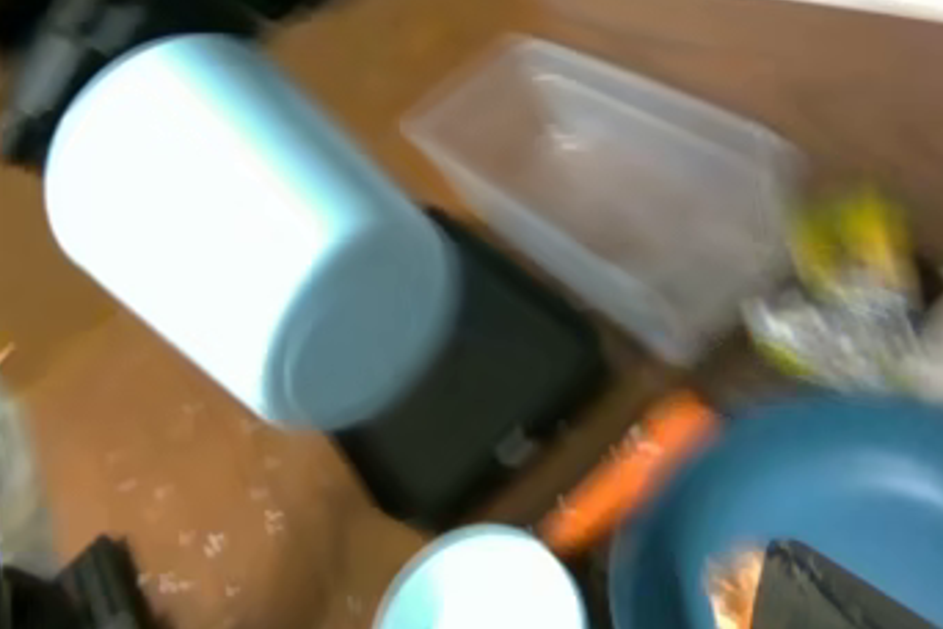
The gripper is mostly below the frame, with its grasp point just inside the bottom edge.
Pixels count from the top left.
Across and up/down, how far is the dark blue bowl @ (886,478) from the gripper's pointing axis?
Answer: 24.4 cm right, 19.6 cm down.
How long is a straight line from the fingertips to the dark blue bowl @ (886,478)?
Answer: 43.0 cm.
